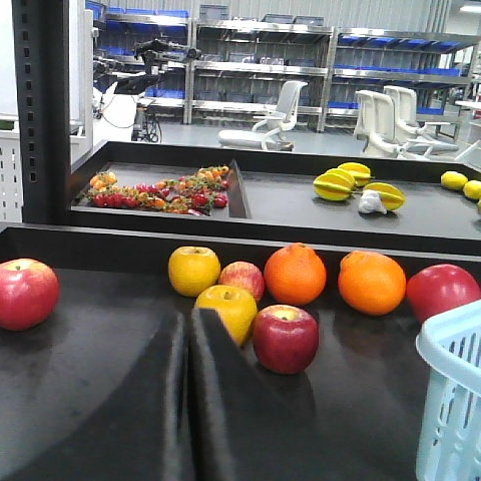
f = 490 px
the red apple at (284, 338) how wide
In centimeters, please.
About 7.6 cm.
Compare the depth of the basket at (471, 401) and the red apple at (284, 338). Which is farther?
The red apple, I'd say.
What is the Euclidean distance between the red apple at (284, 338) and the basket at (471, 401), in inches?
Estimated: 8.5 in.
